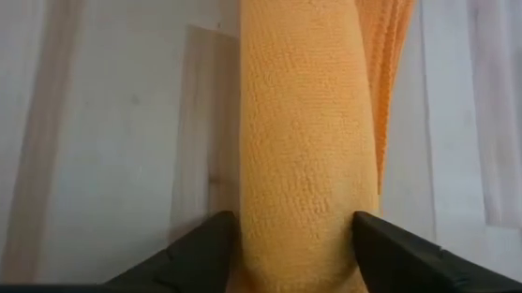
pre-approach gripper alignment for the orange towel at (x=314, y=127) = Right: 0.006 metres; up: 0.034 metres
